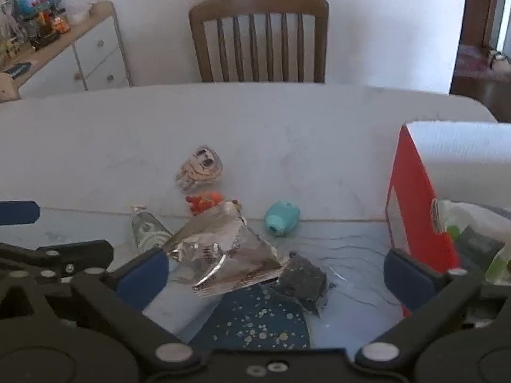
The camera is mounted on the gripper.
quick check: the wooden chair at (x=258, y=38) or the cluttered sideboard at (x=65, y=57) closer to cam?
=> That would be the cluttered sideboard.
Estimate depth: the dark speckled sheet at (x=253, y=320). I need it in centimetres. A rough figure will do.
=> The dark speckled sheet at (x=253, y=320) sits about 27 centimetres away.
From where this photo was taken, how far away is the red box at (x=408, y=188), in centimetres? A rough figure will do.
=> 27 centimetres or so.
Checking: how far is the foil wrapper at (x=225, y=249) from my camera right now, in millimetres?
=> Approximately 269 millimetres.
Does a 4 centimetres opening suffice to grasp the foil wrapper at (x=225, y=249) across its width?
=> nope
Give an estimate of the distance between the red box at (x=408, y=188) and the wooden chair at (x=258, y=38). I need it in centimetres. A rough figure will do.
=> They're about 98 centimetres apart.
